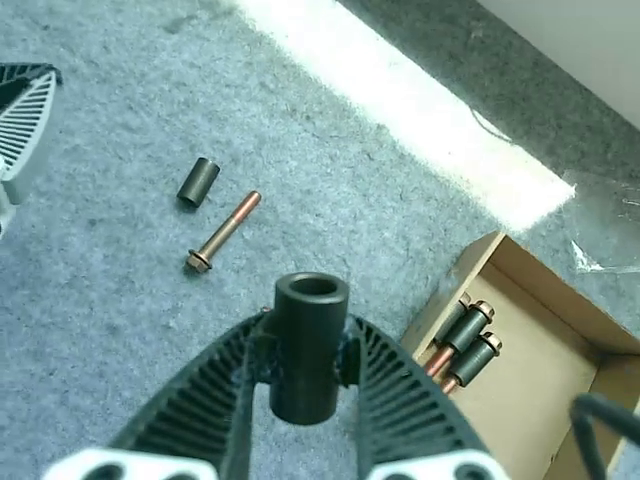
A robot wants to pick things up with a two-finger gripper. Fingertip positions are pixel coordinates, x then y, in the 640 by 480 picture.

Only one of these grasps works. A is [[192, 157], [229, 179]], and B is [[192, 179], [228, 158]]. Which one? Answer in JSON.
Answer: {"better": "A", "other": "finger_hits_object"}

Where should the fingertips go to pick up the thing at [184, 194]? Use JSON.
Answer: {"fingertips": [[175, 174], [223, 197]]}

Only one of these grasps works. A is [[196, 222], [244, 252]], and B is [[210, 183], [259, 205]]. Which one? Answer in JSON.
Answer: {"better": "A", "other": "blocked"}

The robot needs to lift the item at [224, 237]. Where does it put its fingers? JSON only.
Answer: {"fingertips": [[208, 219], [246, 242]]}

